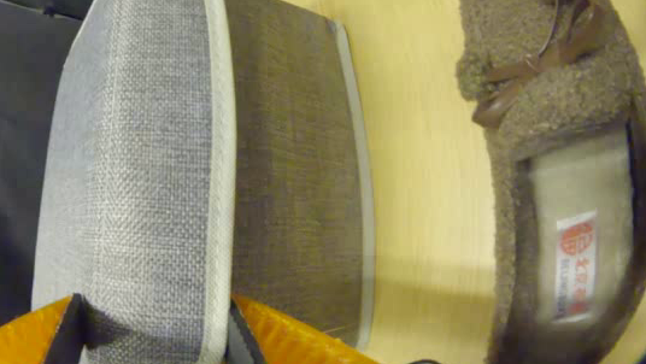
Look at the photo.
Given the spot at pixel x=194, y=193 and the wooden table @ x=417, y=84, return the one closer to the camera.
The spot at pixel x=194, y=193.

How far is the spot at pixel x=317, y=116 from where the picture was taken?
Approx. 9.1 inches.

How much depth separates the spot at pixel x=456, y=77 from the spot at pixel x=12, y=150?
Approx. 19.1 inches.

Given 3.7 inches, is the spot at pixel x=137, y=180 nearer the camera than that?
Nope.

